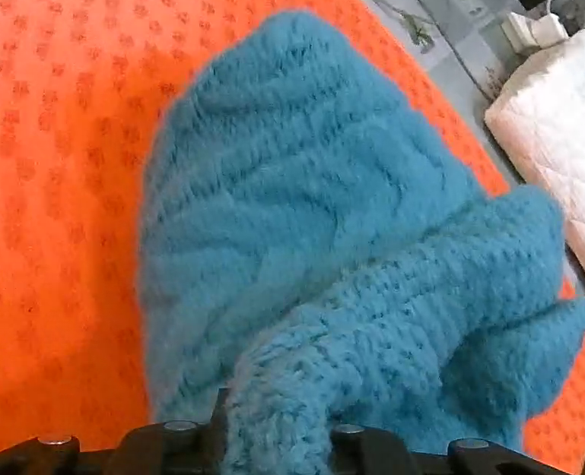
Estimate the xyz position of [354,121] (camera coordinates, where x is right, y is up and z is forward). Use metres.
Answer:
(0.028, 0.052, 0.252)

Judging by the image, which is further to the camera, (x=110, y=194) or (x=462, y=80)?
(x=462, y=80)

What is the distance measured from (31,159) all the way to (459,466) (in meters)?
0.274

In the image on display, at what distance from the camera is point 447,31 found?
0.652 m

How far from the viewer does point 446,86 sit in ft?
1.937

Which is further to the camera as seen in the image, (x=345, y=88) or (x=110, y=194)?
(x=110, y=194)

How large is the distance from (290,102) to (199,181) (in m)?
0.053

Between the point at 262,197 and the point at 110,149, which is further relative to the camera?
the point at 110,149

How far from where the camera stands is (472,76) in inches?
25.14

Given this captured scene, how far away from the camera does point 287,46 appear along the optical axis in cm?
25.3

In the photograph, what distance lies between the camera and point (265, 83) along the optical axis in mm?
252

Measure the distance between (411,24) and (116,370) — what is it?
50.1cm

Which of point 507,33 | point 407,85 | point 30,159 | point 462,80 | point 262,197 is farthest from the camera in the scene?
point 507,33

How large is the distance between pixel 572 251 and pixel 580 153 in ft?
0.400

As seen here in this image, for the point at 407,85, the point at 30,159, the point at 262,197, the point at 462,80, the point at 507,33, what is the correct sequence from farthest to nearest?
the point at 507,33 → the point at 462,80 → the point at 407,85 → the point at 30,159 → the point at 262,197

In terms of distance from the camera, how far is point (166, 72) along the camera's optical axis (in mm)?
366

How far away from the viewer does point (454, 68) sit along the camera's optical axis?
2.039 ft

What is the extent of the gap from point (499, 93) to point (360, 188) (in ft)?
1.664

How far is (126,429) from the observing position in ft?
0.865

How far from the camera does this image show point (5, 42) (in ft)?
0.991

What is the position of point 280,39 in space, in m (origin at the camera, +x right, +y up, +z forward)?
(-0.005, 0.091, 0.252)

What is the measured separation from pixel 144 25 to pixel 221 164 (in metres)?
0.186

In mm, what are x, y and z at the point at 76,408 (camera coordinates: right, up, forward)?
(-104, -82, 253)
